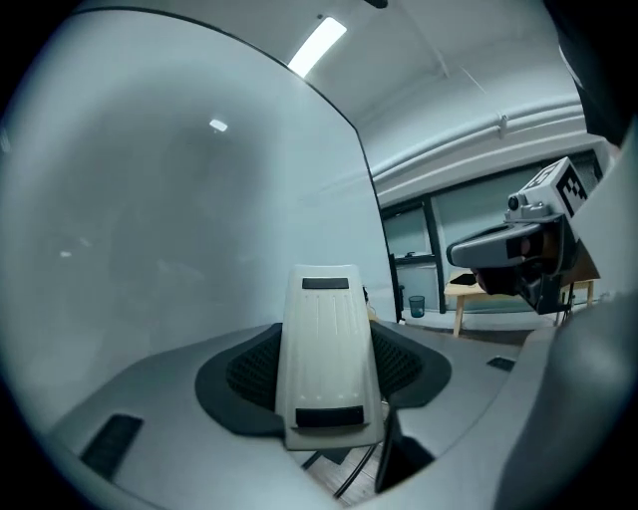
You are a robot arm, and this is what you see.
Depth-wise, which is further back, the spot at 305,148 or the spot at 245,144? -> The spot at 305,148.
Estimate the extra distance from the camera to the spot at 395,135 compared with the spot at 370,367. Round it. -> 149 centimetres.
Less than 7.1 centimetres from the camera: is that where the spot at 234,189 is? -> No.
